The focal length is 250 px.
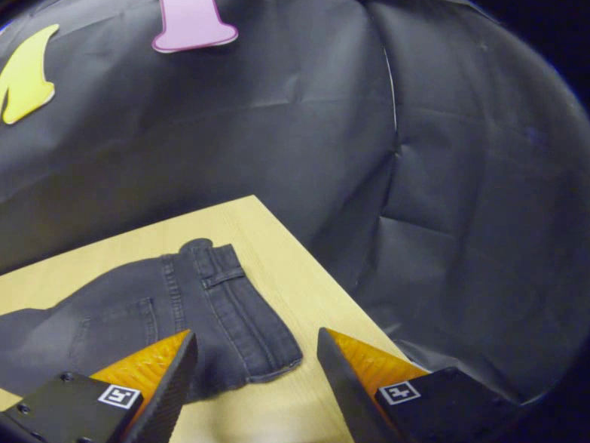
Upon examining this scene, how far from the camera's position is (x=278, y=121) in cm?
48.9

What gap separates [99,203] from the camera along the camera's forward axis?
1.267 ft

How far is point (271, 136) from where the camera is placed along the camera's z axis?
50.1 centimetres

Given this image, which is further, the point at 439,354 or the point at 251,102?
the point at 439,354

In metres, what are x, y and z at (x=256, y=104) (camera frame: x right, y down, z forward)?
(-0.070, -0.281, 0.454)

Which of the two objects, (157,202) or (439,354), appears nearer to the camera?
(157,202)

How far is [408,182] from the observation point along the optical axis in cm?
63.3

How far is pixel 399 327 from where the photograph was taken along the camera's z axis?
814 mm

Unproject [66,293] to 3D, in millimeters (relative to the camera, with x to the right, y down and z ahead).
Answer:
(-360, 127, 241)

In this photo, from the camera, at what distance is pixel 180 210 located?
0.49 meters

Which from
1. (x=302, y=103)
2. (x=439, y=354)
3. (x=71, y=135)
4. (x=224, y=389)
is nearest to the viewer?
(x=224, y=389)

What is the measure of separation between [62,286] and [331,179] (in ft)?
2.06

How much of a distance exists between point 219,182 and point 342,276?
55.7cm

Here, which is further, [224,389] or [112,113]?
[112,113]

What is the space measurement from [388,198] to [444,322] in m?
0.54

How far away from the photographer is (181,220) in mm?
442

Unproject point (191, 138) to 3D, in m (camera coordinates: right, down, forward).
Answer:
(-0.201, -0.193, 0.429)

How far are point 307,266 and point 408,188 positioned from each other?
0.51m

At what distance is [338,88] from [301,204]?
13.37 inches

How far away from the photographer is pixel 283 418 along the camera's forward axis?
11.8cm

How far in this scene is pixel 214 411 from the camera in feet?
0.39

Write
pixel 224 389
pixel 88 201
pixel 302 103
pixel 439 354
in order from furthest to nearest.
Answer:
pixel 439 354, pixel 302 103, pixel 88 201, pixel 224 389

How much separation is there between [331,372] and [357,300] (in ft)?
2.86
